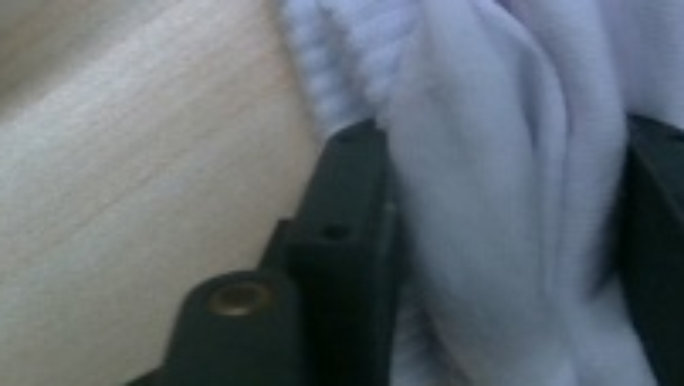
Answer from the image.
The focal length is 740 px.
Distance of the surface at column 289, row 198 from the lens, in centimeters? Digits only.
11.4
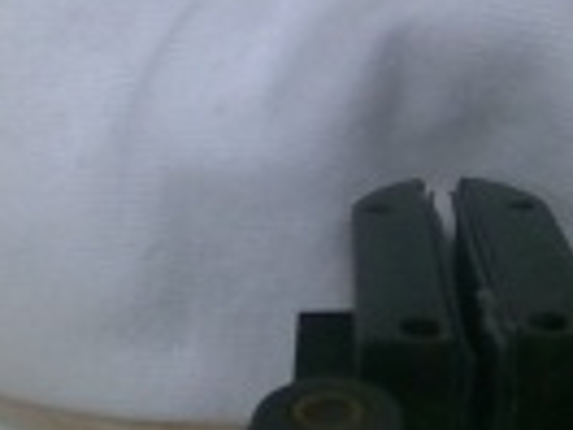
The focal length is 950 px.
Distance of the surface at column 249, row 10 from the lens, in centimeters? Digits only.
10.3
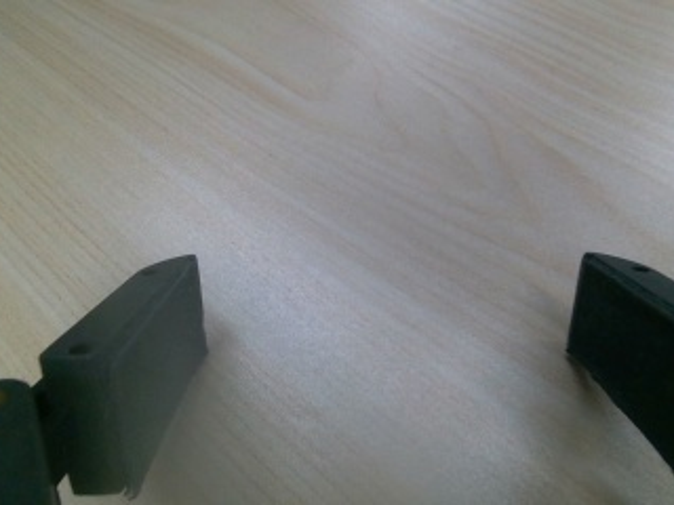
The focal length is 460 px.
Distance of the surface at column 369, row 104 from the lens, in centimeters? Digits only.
13.6
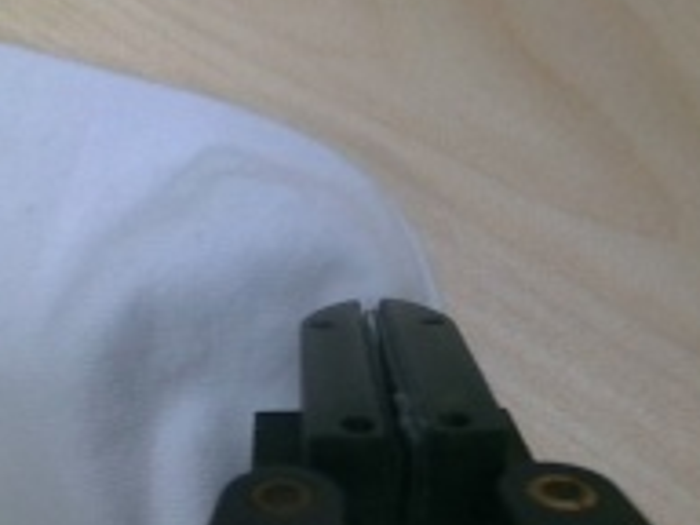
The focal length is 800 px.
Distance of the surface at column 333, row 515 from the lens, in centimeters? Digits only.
6.7
